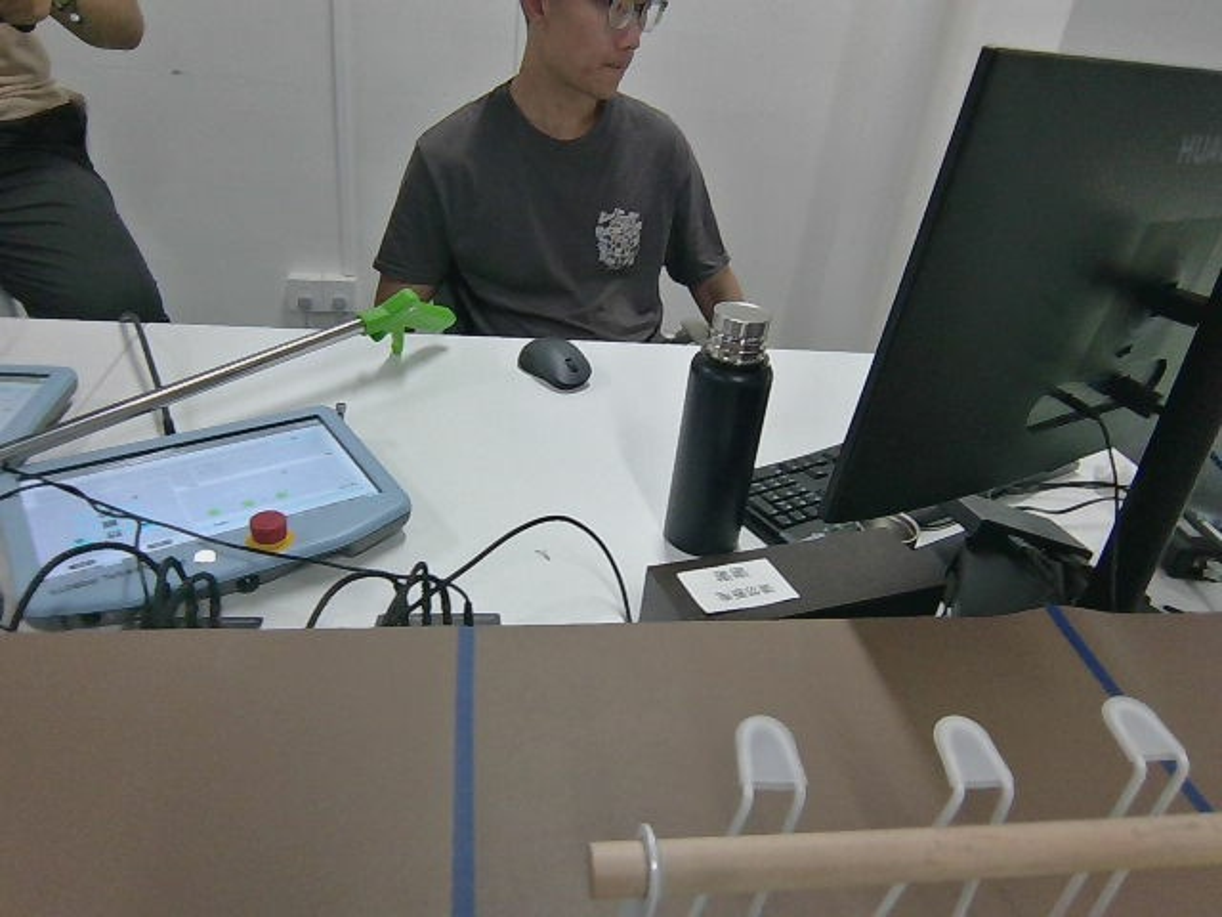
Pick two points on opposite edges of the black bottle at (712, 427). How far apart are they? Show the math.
Physical size ≈ 6.4 cm
Endpoints: (683, 422), (758, 435)
Size in the image = √((758 - 683)² + (435 - 422)²) = 76 px
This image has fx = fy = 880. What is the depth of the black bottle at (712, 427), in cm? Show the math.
Depth = focal length × physical size / size in the image = 880 × 6.4 / 76 = 74.1 cm
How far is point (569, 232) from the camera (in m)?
1.382
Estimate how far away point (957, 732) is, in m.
0.289
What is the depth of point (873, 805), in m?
0.455
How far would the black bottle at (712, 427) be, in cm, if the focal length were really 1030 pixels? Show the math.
Depth = focal length × physical size / size in the image = 1030 × 6.4 / 76 = 86.7 cm
